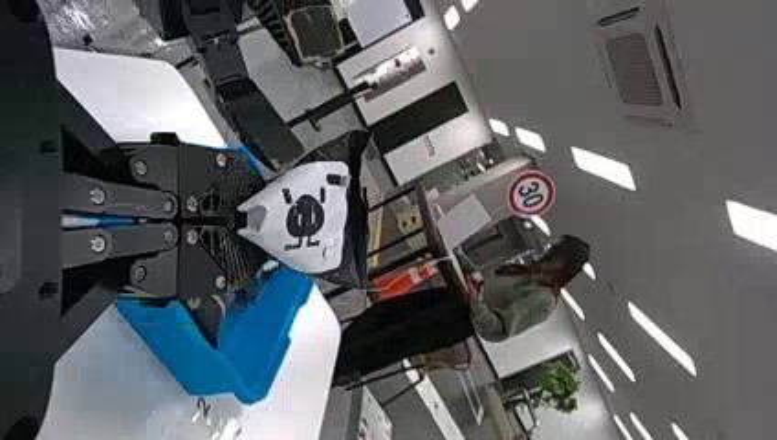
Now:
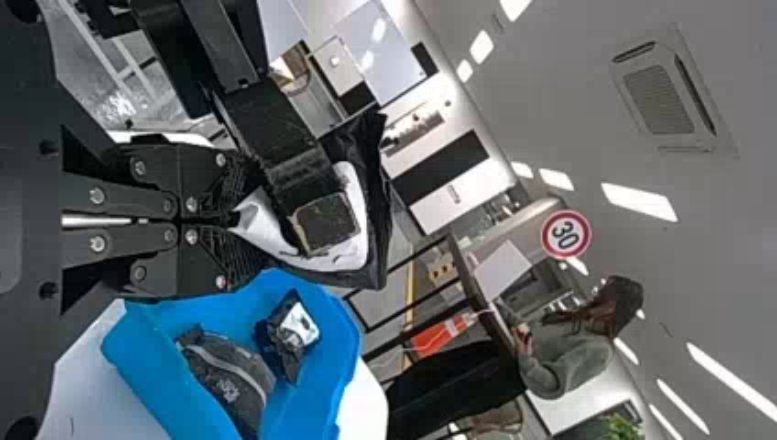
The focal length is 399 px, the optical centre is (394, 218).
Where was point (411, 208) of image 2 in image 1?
[385, 156]
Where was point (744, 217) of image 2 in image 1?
[694, 190]
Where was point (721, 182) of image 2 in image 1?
[679, 155]
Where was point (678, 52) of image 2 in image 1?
[659, 21]
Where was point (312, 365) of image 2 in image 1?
[269, 288]
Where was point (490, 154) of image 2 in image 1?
[469, 109]
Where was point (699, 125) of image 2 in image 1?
[667, 98]
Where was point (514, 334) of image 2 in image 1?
[468, 282]
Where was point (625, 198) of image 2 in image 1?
[592, 164]
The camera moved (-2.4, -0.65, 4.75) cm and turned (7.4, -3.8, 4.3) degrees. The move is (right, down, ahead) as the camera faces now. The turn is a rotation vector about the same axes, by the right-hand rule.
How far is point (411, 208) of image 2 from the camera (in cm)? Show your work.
Same point in image 1: (385, 156)
Lens distortion: small
Corrected for the turn = (385, 156) rotated by (-7.4, 3.8, -4.3) degrees = (409, 208)
Disparity in x = 409 - 411 = -2 px, too small to triangulate
Estimated depth ≈ 713.8 cm
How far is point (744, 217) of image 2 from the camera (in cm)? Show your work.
Same point in image 1: (694, 190)
Lens distortion: small
Corrected for the turn = (694, 190) rotated by (-7.4, 3.8, -4.3) degrees = (735, 217)
Disparity in x = 735 - 744 = -9 px, too small to triangulate
Estimated depth ≈ 271.7 cm
